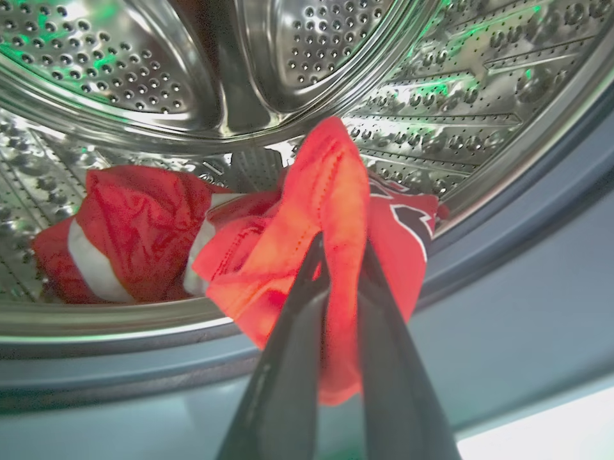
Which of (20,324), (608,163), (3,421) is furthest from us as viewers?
(20,324)

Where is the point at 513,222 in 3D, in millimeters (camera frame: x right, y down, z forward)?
(102, -4, 144)

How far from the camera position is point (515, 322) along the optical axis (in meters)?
0.132

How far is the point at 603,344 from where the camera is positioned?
103mm

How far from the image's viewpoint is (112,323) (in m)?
0.180

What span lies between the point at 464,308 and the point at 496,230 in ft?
0.143

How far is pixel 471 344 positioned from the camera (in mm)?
143

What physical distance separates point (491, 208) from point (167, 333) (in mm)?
189

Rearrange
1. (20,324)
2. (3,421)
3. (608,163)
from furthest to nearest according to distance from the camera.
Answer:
(20,324) → (3,421) → (608,163)

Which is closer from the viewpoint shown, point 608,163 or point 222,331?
point 608,163

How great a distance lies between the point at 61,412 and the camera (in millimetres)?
145

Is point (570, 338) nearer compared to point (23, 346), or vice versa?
point (570, 338)

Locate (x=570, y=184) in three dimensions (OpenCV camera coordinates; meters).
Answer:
(0.113, -0.019, 0.120)

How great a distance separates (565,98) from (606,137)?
32 mm

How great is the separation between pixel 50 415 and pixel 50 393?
1.1cm

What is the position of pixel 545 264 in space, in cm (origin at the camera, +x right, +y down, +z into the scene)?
(10.6, 1.5, 12.7)

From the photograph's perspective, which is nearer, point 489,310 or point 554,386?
point 554,386

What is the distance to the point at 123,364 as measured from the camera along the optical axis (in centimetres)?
17.1

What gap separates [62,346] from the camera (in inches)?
6.53

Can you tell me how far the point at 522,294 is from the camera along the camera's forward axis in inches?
5.23

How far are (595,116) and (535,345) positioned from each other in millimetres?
99

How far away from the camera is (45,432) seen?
137 mm

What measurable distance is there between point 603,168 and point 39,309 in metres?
0.267
